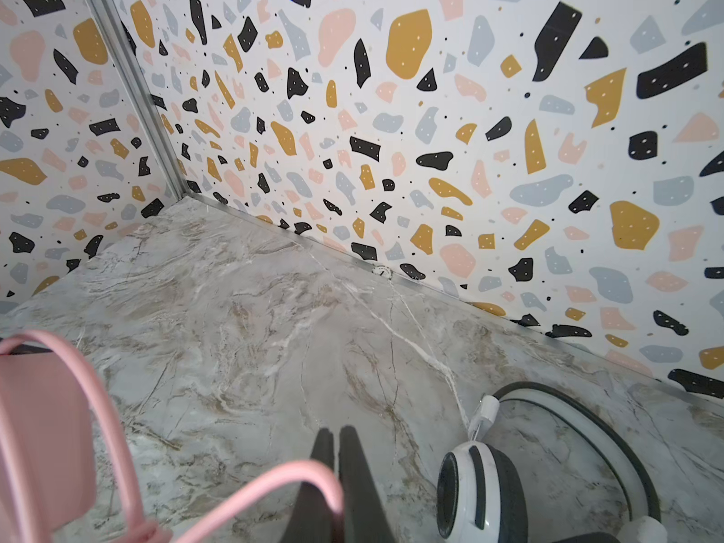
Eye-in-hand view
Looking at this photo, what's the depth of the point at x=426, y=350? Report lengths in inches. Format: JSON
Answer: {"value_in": 18.3}
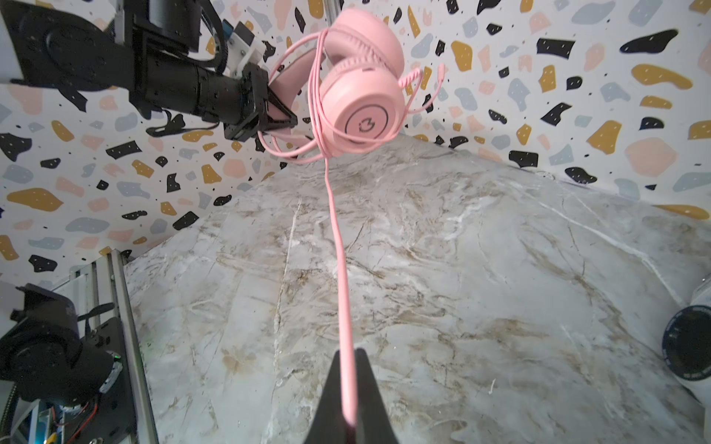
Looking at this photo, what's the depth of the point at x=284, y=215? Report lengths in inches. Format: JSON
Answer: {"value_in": 21.5}
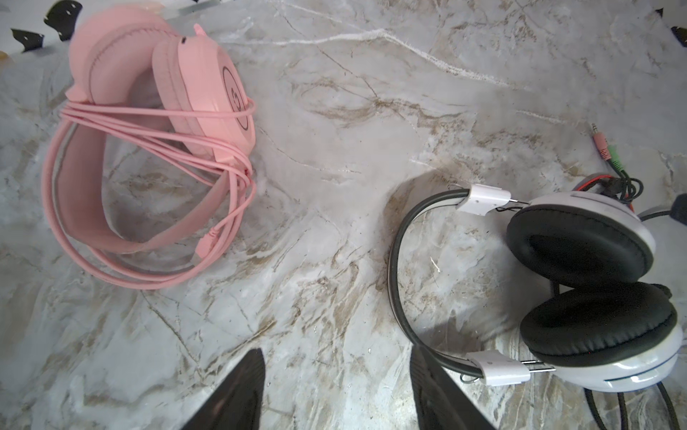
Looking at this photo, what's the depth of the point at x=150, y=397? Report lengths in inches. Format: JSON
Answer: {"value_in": 8.9}
